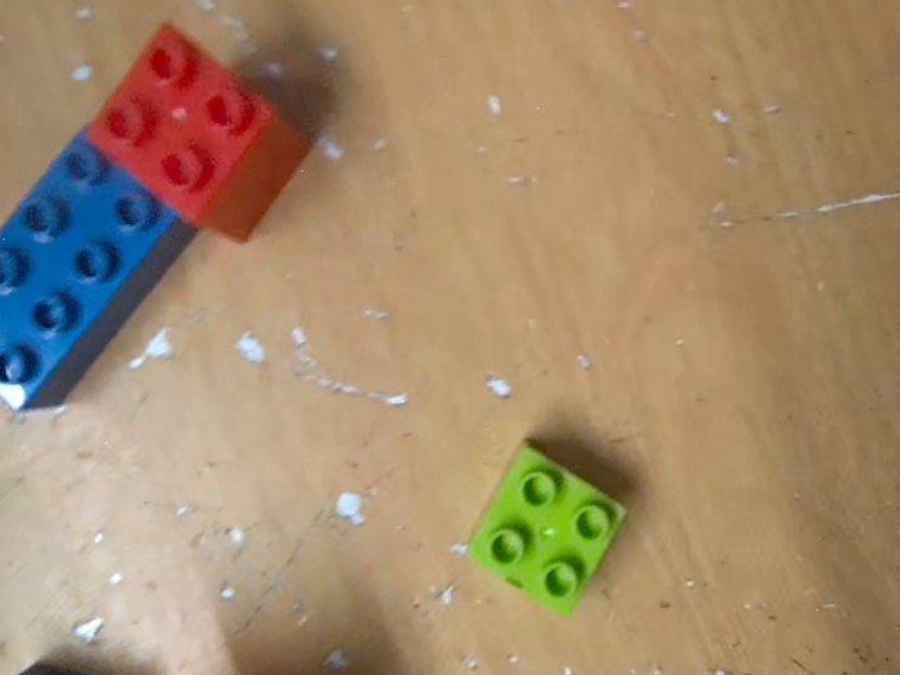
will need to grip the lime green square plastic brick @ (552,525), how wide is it Roughly 0.031 metres.
